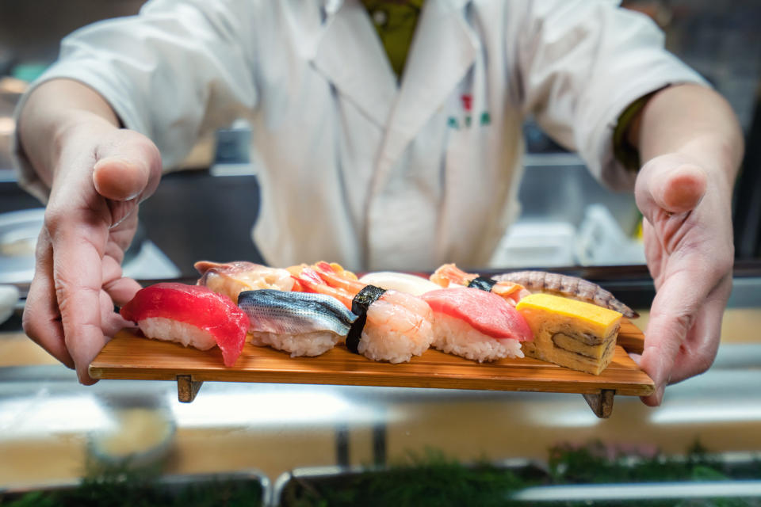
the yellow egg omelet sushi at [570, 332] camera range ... 33 centimeters
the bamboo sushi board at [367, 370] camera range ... 33 centimeters
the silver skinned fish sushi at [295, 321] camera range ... 34 centimeters
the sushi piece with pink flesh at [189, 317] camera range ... 34 centimeters
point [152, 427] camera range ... 36 centimeters
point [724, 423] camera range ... 38 centimeters
